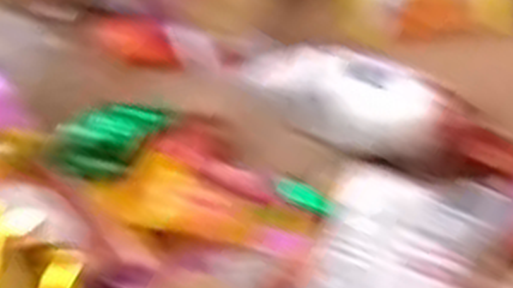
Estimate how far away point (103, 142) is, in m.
0.512
